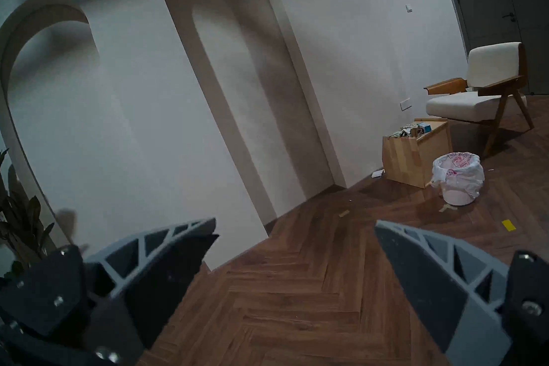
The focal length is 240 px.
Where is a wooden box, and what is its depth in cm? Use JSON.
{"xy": [408, 157], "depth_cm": 169.1}
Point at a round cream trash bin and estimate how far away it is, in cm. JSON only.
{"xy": [458, 172], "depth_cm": 127.8}
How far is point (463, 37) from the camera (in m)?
3.01
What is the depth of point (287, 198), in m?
2.09
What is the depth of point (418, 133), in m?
1.64
